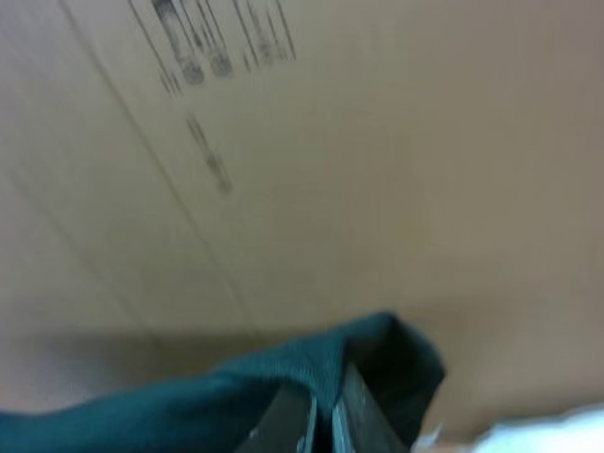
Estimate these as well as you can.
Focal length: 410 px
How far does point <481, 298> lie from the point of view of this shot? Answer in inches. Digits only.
17.4
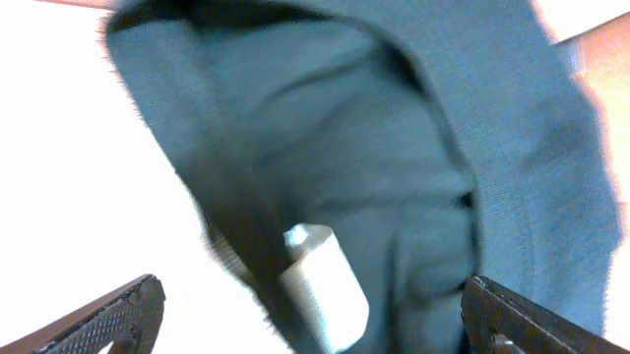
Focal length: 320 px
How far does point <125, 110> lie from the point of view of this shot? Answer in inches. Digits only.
8.4
